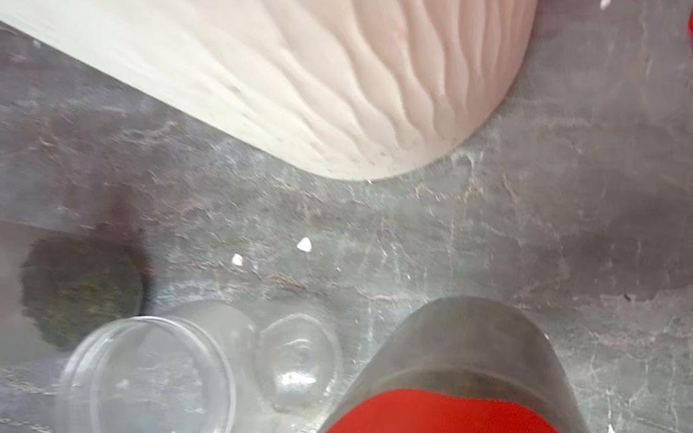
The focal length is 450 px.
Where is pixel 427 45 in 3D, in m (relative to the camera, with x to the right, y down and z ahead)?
(0.031, -0.057, 0.164)

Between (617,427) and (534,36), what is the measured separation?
0.752 feet

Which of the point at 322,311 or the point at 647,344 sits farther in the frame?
the point at 322,311

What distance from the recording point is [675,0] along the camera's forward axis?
25.0cm

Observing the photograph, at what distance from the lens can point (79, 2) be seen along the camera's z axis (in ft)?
0.41

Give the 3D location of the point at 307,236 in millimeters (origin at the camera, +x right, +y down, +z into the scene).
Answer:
(-22, 13, 308)

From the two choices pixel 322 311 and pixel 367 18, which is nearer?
pixel 367 18

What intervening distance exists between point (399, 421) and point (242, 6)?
0.331 feet

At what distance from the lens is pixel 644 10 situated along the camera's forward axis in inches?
10.06

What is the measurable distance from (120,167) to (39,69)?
0.10 meters

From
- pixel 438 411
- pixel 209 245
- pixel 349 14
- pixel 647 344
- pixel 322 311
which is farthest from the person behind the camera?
pixel 209 245

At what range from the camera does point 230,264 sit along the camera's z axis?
32.4cm

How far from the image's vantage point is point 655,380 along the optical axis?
8.56 inches

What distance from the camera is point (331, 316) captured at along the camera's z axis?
0.960ft

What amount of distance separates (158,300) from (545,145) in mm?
277

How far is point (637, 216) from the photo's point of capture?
0.24 metres

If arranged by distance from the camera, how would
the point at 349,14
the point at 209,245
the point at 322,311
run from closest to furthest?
the point at 349,14
the point at 322,311
the point at 209,245

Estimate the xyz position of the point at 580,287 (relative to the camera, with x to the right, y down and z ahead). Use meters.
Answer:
(0.139, 0.039, 0.241)

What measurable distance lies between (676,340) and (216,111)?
0.848 feet

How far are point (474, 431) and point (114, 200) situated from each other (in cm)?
35.0

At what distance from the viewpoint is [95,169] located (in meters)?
0.37

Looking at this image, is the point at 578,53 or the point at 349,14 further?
the point at 578,53

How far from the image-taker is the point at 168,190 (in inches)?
13.78
